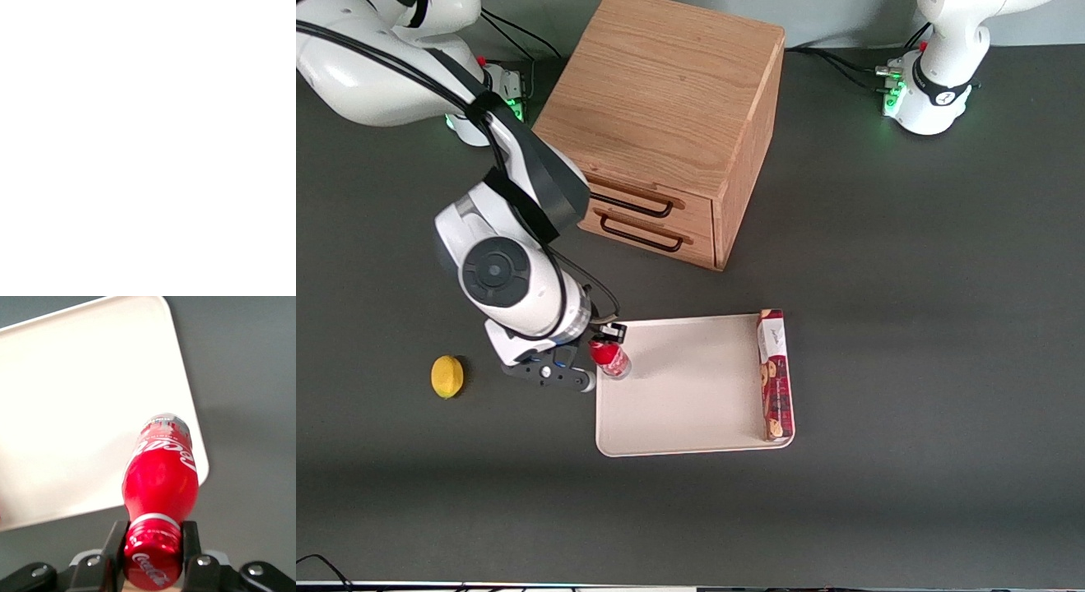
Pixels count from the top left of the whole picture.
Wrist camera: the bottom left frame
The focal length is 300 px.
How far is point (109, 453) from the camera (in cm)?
41.1
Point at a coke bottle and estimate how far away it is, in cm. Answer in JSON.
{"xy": [160, 473], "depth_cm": 16.1}
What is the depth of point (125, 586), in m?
0.437
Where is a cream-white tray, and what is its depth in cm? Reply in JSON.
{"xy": [59, 404], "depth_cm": 39.6}
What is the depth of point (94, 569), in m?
0.105
